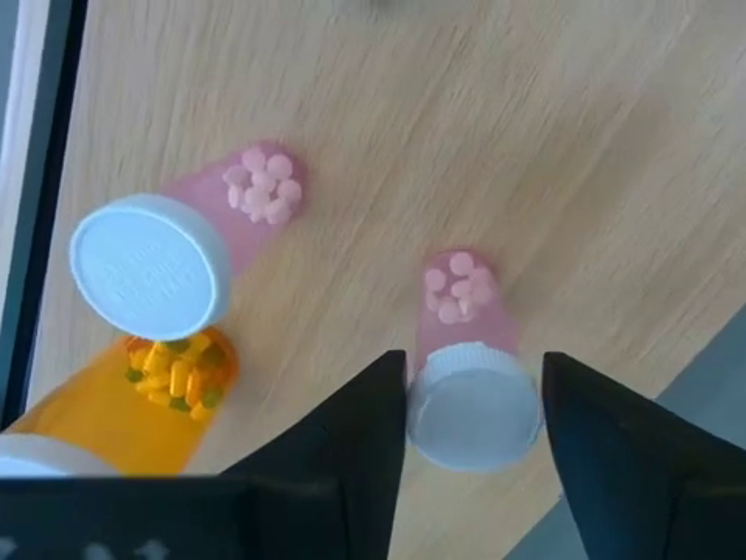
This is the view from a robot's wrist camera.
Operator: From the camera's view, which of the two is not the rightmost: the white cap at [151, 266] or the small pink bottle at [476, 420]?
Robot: the white cap
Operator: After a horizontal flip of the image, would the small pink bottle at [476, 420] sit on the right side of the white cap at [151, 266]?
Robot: no
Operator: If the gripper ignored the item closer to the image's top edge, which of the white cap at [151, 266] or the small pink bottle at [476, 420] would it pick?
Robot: the small pink bottle
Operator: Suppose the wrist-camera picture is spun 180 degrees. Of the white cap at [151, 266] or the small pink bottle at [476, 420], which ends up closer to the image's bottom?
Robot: the white cap
